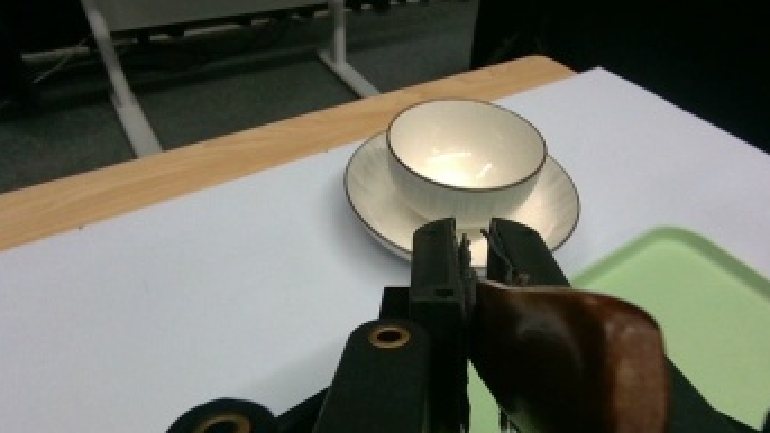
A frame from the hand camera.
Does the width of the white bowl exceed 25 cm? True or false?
false
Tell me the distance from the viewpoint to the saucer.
roughly 38.5 cm
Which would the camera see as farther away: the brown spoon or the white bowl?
the white bowl
